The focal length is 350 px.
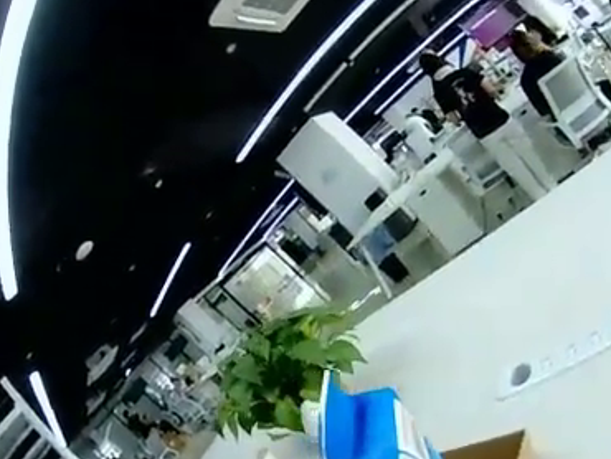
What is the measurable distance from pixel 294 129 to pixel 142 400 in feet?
18.029

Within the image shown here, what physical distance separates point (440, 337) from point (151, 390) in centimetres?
634.4

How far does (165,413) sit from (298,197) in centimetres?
467.1

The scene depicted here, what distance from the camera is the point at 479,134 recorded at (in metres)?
2.390

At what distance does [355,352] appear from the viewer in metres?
0.673

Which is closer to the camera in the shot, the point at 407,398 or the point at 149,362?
the point at 407,398

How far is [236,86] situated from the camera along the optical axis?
122.63 inches

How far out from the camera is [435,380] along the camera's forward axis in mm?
582

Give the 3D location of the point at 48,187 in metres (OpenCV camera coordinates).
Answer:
(-1.844, -0.420, 2.022)

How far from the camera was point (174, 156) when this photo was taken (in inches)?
125.93

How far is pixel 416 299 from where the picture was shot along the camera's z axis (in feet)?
3.274

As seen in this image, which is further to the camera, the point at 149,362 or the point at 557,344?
the point at 149,362

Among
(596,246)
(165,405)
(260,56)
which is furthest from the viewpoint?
(165,405)

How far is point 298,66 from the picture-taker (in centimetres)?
361.7

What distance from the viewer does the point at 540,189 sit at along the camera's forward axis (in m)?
2.280

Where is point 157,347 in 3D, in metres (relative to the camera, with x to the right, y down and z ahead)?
(-2.872, 2.125, 5.967)

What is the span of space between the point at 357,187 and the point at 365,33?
2.533m

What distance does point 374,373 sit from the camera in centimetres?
81.5

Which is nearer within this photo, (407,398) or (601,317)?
(601,317)

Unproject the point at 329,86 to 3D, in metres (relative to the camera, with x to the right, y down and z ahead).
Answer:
(0.346, -2.345, 5.322)

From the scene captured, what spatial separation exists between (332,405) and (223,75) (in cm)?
316.0

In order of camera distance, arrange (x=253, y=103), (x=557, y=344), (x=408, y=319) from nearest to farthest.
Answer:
(x=557, y=344), (x=408, y=319), (x=253, y=103)

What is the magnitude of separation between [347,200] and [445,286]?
496.1 cm
